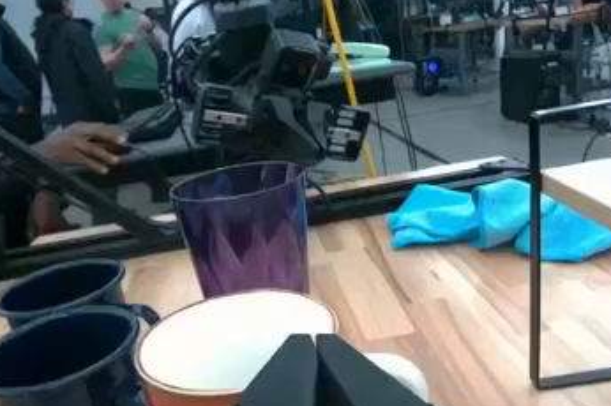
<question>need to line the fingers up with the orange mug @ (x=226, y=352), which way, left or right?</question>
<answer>Left</answer>
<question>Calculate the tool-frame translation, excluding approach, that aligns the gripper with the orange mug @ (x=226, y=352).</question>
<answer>Left: 2.8 cm, down: 6.4 cm</answer>
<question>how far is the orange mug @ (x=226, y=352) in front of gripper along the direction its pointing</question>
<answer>11.2 cm</answer>
